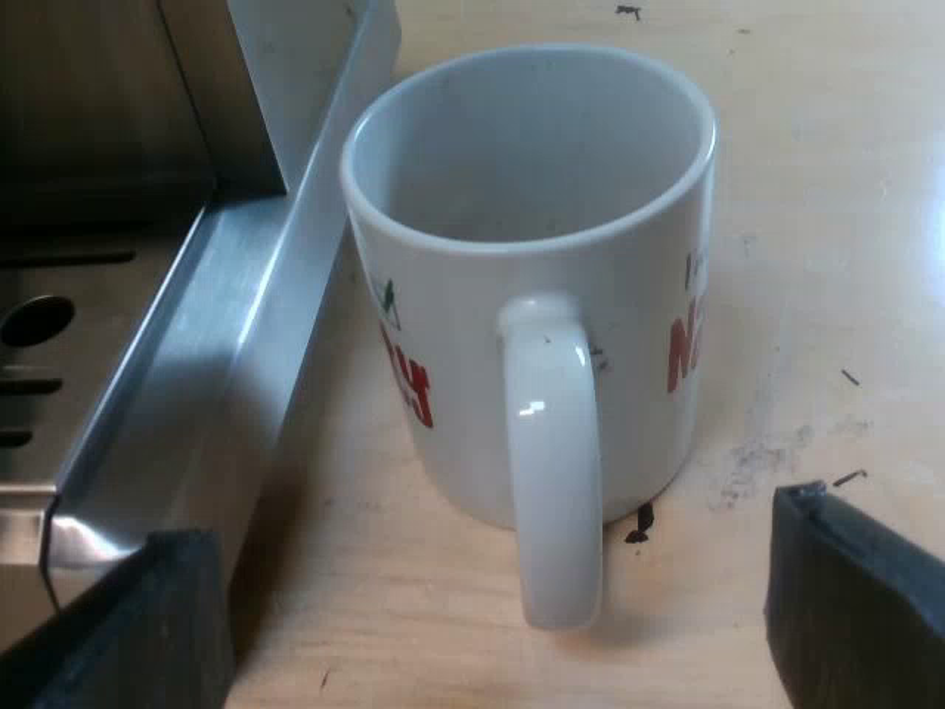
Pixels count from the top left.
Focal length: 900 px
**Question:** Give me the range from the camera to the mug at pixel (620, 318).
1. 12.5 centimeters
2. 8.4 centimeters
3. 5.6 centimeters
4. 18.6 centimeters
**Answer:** 4

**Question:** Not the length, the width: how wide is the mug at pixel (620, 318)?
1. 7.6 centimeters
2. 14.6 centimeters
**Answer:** 1

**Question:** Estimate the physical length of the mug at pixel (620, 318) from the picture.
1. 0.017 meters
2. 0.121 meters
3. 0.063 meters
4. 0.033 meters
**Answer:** 2

